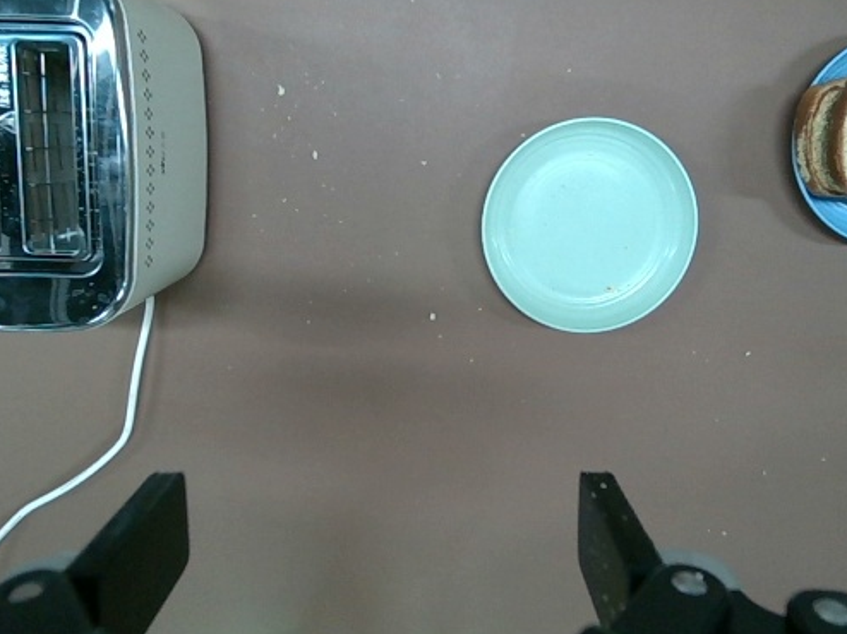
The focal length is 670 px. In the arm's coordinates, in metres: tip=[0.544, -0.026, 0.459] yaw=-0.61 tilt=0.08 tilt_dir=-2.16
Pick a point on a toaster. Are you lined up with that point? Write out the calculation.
Toaster: pixel (47, 86)
Going straight down, the gripper lands at: (415, 218)
Offset right in the image ~ -0.244 m
Offset up in the image ~ 0.119 m
Image right, in the arm's axes = (cos(yaw), sin(yaw)) = (cos(-0.61), sin(-0.61)) = (0.820, -0.573)
Image up, in the arm's axes = (-sin(yaw), cos(yaw)) = (0.573, 0.820)
Move = offset right * image right + offset up * image up = -0.244 * (0.820, -0.573) + 0.119 * (0.573, 0.820) = (-0.132, 0.237) m
Target = tip + move = (0.544, -0.026) + (-0.132, 0.237) = (0.412, 0.211) m
Length of the move = sqrt((-0.132)**2 + 0.237**2) = 0.271 m
Lined up (within 0.02 m)? 0.271 >= 0.02, so no
